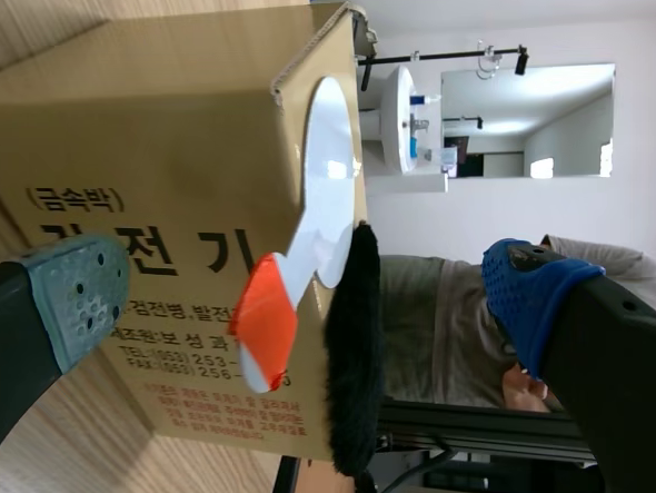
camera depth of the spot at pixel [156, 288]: 5.9 in.
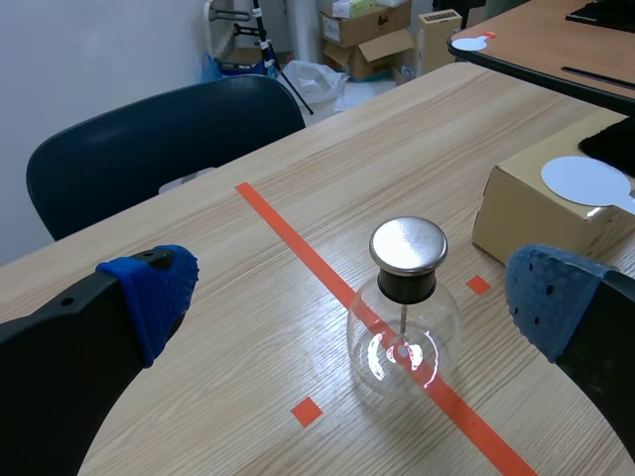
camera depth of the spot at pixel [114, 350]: 3.2 in.
